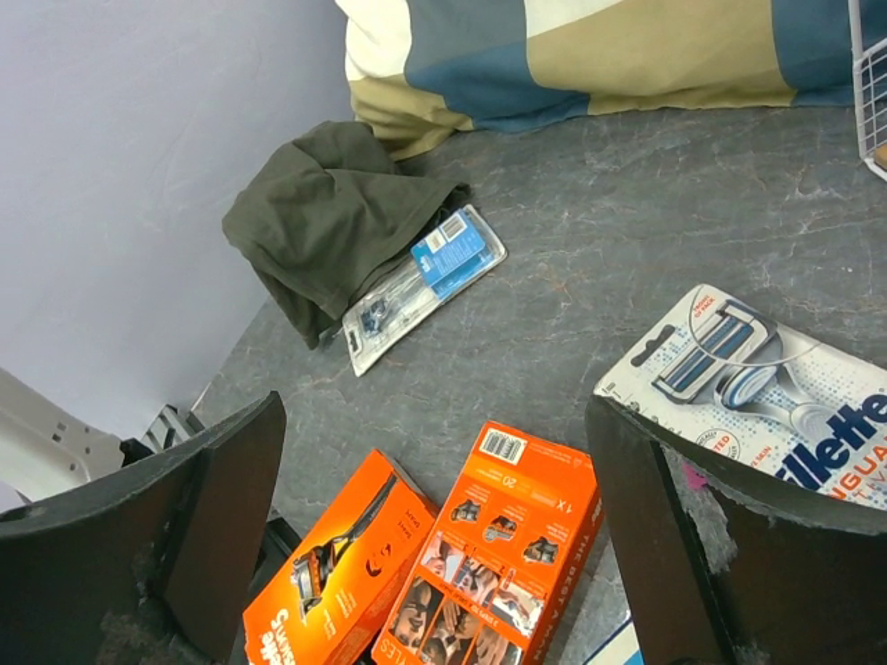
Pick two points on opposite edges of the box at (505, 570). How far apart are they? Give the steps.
Real span: about 9.9 cm
Edges: (432, 534), (567, 601)
Span in pixels = sqrt((567 - 432)^2 + (601 - 534)^2) = 151 px
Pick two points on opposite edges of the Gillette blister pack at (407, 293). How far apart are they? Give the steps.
Real span: about 19.7 cm
Edges: (347, 343), (489, 228)
Span in pixels = sqrt((489 - 347)^2 + (343 - 228)^2) = 183 px
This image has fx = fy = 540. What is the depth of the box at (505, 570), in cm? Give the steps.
Depth = focal length * real span / span in pixels = 540 * 9.9 / 151 = 35.4 cm
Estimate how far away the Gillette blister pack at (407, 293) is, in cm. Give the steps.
Depth = focal length * real span / span in pixels = 540 * 19.7 / 183 = 58.1 cm
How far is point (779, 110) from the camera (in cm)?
41.1
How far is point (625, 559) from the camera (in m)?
0.12
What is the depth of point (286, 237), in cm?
57.2
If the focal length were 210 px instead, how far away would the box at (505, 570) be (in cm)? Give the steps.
Depth = focal length * real span / span in pixels = 210 * 9.9 / 151 = 13.8 cm
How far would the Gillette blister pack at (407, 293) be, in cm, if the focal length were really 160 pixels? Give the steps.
Depth = focal length * real span / span in pixels = 160 * 19.7 / 183 = 17.2 cm
